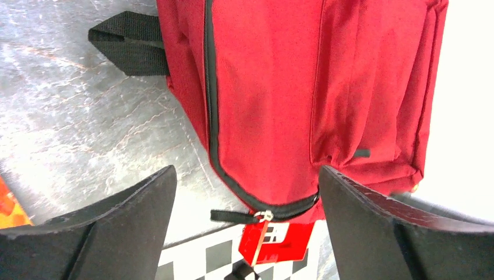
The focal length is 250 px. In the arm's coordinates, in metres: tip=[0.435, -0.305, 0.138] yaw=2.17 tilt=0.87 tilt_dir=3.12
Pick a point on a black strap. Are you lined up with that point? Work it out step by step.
Black strap: at (125, 41)
Spot straight below the gripper: (214, 155)
Error right in the image: about -0.041 m
Error up in the image: about 0.086 m
Image right, in the arm's axes = (cos(yaw), sin(yaw)) = (cos(2.17), sin(2.17)) = (-0.564, 0.826)
Image up, in the arm's axes = (-sin(yaw), cos(yaw)) = (-0.826, -0.564)
Move = error right * image right + error up * image up = -0.041 * (-0.564, 0.826) + 0.086 * (-0.826, -0.564) = (-0.048, -0.082) m
Goal = tip + move = (0.435, -0.305) + (-0.048, -0.082) = (0.387, -0.387) m
Distance to move = sqrt((-0.048)^2 + (-0.082)^2) = 0.095 m
Lined up (within 0.02 m)? 0.095 >= 0.02, so no
